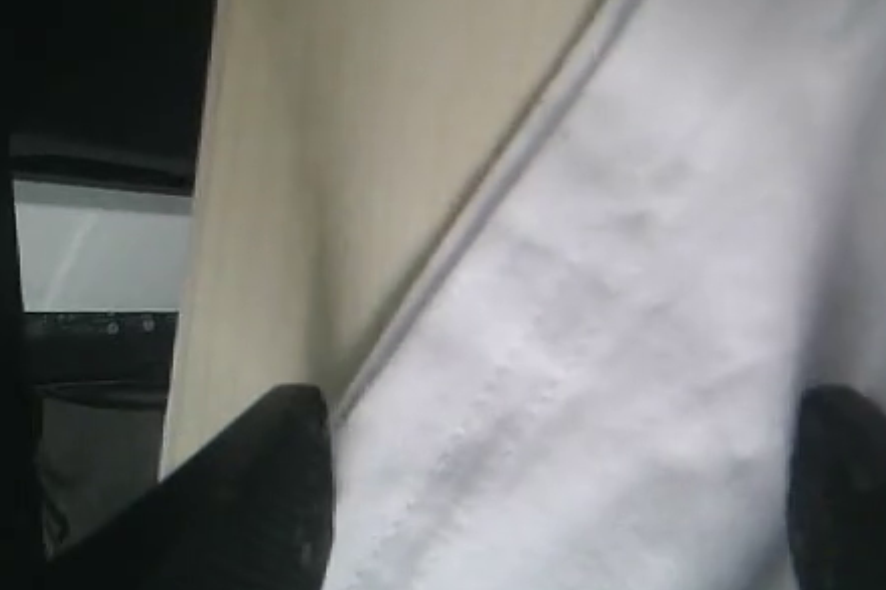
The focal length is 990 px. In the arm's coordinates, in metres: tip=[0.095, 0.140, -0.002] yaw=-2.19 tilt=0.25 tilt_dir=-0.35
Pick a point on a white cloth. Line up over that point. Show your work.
White cloth: at (872, 139)
Going straight down, the gripper lands at: (573, 441)
Gap right in the image ≈ 0.035 m
Gap up in the image ≈ 0.040 m
Image right, in the arm's axes = (cos(yaw), sin(yaw)) = (cos(-2.19), sin(-2.19)) = (-0.580, -0.814)
Image up, in the arm's axes = (-sin(yaw), cos(yaw)) = (0.814, -0.580)
Move = gap right × image right + gap up × image up = 0.035 × (-0.580, -0.814) + 0.040 × (0.814, -0.580) = (0.012, -0.052) m
Goal = tip + move = (0.095, 0.140) + (0.012, -0.052) = (0.107, 0.088) m
Length of the move = √(0.012² + (-0.052)²) = 0.053 m
Already lined up (within 0.02 m)? 0.053 ≥ 0.02, so no
